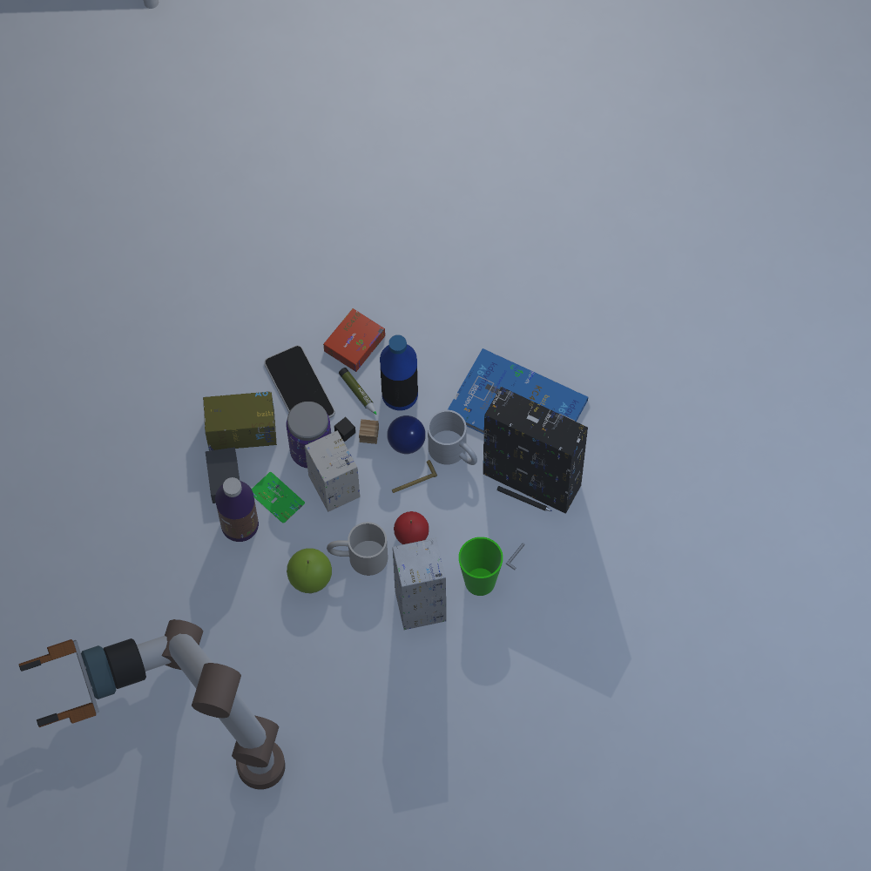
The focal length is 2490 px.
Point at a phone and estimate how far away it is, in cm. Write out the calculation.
Location: (297, 379)
Edge pixels: (281, 397), (318, 378)
Apparent size = √((318 - 281)² + (397 - 378)²) = 42 px
True size ≈ 7.2 cm
Depth = focal length · true size / apparent size = 2490 · 7.2 / 42 = 426.9 cm
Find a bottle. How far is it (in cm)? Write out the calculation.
Location: (399, 374)
Edge pixels: (381, 373), (416, 372)
Apparent size = √((416 - 381)² + (373 - 372)²) = 35 px
True size ≈ 6.1 cm
Depth = focal length · true size / apparent size = 2490 · 6.1 / 35 = 434.0 cm
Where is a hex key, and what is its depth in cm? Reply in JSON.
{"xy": [419, 480], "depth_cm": 428.4}
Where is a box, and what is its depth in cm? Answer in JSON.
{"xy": [333, 470], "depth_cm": 416.0}
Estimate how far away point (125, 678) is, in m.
4.047
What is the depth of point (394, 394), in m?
4.291
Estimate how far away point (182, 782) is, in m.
4.068
